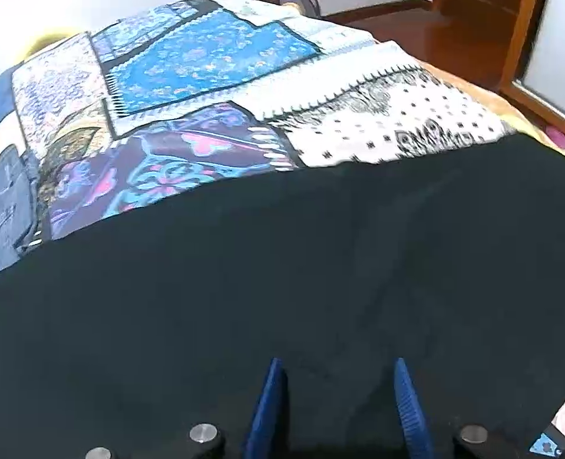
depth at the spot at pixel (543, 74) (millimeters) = 997
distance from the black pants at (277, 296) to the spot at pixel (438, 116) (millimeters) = 260
